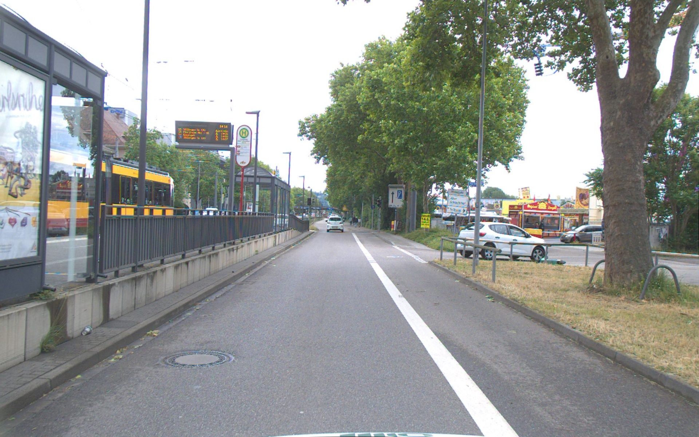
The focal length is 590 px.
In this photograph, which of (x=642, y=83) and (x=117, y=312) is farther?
(x=642, y=83)

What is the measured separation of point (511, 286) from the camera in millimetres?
12778

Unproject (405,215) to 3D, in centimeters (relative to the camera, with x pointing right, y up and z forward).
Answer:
(434, -3, 5130)

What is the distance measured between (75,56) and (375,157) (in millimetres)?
53592

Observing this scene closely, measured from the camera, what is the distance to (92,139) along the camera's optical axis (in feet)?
24.2

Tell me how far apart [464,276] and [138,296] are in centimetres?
843

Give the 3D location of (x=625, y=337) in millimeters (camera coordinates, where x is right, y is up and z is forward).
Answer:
(3302, -1429, 7174)

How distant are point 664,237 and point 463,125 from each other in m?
13.0

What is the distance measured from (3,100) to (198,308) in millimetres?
5088

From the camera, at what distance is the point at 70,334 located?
253 inches

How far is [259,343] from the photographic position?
23.4 ft

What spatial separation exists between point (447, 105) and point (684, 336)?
29.3 meters

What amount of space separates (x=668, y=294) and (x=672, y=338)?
4282 mm

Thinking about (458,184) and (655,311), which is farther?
(458,184)

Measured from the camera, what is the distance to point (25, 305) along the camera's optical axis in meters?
5.63

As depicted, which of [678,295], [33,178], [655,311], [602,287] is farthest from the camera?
[602,287]

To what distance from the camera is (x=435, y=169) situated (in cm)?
3590

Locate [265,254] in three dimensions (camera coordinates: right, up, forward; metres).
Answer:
(-3.29, -1.40, 21.65)

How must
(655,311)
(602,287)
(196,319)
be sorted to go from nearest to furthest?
(196,319)
(655,311)
(602,287)

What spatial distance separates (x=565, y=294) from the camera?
1144 cm

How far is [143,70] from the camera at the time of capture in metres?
9.52

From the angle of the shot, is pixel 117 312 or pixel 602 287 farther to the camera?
pixel 602 287

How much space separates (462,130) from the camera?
1363 inches
